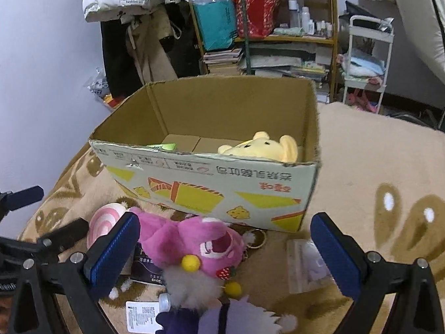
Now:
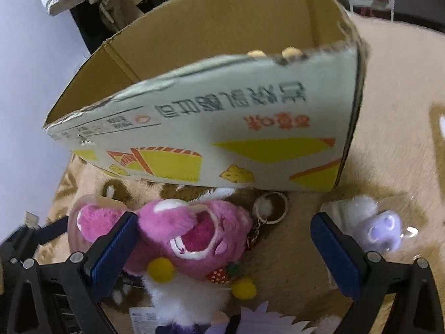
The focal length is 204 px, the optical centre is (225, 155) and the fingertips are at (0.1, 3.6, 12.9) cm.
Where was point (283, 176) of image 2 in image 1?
[267, 218]
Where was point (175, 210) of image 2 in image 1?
[216, 223]
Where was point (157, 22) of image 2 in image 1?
[196, 87]
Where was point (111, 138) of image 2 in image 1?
[164, 171]
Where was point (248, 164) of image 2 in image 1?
[249, 207]
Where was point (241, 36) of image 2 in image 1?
[254, 117]
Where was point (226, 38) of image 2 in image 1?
[243, 115]
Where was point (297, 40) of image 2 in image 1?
[292, 130]
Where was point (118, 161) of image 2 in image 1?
[151, 186]
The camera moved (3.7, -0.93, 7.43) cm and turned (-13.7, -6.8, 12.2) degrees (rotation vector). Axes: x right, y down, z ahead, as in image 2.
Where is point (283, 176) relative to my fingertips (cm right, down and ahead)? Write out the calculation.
Match in image 1: (267, 218)
Lens distortion: too large to triangulate
Estimated depth ≈ 11.7 cm
Right of the camera ≈ 3.5 cm
Down from the camera ≈ 1.3 cm
From the fingertips = (right, down, depth) - fingertips = (3.5, 1.3, 11.7) - (0.1, 3.6, 12.9) = (3.4, -2.3, -1.2) cm
Is that point where the fingertips would close? no
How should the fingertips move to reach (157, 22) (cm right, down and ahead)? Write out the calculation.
Match in image 1: (196, 87)
Lens distortion: too large to triangulate
Estimated depth ≈ 17.5 cm
Right of the camera ≈ -7.2 cm
Down from the camera ≈ -14.2 cm
From the fingertips = (right, down, depth) - fingertips = (-7.2, -14.2, 17.5) - (0.1, 3.6, 12.9) = (-7.3, -17.8, 4.6) cm
Is that point where the fingertips would close? no
